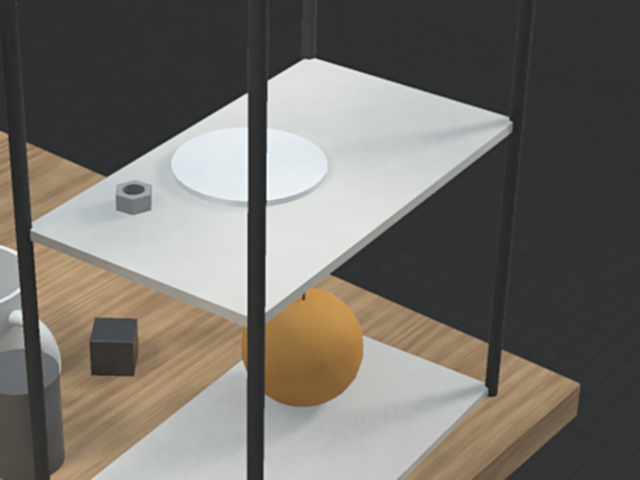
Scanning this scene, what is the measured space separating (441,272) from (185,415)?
5.906ft

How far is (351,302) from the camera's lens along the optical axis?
123.4cm

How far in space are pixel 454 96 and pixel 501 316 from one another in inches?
94.14

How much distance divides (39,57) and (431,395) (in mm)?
2588

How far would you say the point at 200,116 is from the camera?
336.0 centimetres

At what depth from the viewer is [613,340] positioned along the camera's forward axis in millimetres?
2711

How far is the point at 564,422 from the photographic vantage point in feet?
3.794

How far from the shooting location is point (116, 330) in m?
1.143

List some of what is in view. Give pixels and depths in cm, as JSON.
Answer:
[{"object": "nut", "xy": [133, 197], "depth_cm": 92.1}]

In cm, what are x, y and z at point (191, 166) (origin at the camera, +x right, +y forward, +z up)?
(-7.3, 96.6, 4.2)

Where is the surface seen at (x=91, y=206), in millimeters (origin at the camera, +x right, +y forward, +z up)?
(-126, 932, 18)

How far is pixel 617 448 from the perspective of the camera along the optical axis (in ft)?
8.099

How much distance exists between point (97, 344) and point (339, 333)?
171 millimetres

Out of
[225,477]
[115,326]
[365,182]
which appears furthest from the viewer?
[115,326]

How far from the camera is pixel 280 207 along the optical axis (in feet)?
3.071

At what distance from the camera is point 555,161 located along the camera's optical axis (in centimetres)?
323.2

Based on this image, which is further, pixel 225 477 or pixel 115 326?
pixel 115 326

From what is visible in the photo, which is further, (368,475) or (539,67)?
(539,67)
